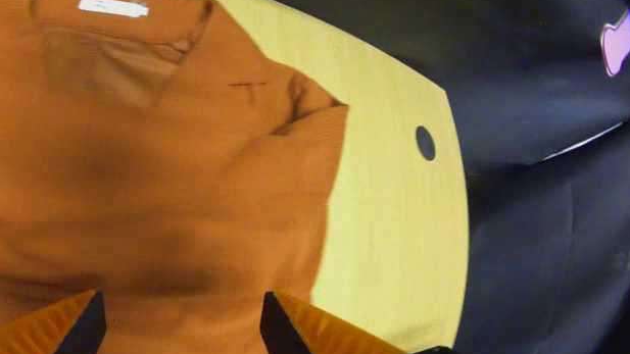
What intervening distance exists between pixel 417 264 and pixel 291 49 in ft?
1.062

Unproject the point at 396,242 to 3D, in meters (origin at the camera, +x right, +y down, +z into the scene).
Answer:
(0.100, 0.084, 0.372)

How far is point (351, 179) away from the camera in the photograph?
1.098 feet

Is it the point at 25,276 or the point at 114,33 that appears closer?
the point at 25,276

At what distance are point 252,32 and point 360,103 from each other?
5.93 inches

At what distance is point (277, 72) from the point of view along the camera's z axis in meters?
0.289

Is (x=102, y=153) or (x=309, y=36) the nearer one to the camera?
(x=102, y=153)

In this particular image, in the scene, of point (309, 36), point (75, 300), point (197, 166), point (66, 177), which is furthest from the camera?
point (309, 36)

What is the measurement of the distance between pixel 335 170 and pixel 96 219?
204 millimetres

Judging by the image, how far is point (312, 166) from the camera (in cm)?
28.0

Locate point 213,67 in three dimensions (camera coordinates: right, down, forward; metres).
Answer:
(-0.076, -0.100, 0.240)

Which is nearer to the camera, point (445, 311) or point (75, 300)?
point (75, 300)

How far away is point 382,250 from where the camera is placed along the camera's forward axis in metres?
0.353

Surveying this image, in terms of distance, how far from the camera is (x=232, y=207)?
0.229m

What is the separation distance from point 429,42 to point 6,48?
0.476 m

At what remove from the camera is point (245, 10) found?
0.292m

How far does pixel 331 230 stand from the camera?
306 millimetres

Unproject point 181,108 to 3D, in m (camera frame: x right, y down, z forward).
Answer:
(-0.095, -0.058, 0.218)

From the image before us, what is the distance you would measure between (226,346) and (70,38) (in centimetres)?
28.8

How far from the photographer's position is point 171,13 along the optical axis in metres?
0.225

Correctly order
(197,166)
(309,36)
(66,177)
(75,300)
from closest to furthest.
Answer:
(75,300) → (66,177) → (197,166) → (309,36)

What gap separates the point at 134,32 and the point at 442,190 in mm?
447

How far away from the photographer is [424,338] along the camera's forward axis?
403mm
